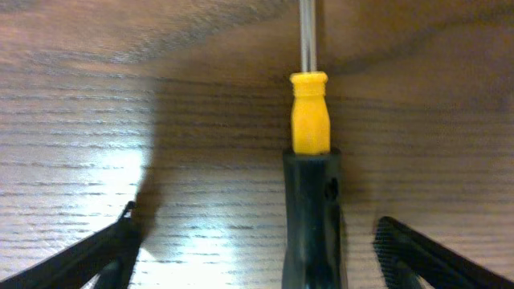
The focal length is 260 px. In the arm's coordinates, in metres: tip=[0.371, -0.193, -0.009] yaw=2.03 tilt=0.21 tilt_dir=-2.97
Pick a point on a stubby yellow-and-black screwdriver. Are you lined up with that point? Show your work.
Stubby yellow-and-black screwdriver: pixel (311, 272)
Spot straight below the gripper: (253, 234)
Error right in the image ≈ 0.017 m
Error up in the image ≈ -0.002 m
Image right, in the arm's axes = (cos(yaw), sin(yaw)) = (cos(2.03), sin(2.03)) = (-0.443, 0.896)
Image up, in the arm's axes = (-sin(yaw), cos(yaw)) = (-0.896, -0.443)
Move = error right × image right + error up × image up = 0.017 × (-0.443, 0.896) + (-0.002) × (-0.896, -0.443) = (-0.006, 0.016) m
Goal = tip + move = (0.371, -0.193) + (-0.006, 0.016) = (0.365, -0.177) m
Distance to move = √((-0.006)² + 0.016²) = 0.017 m
Lined up (within 0.02 m)? 0.017 < 0.02, so yes
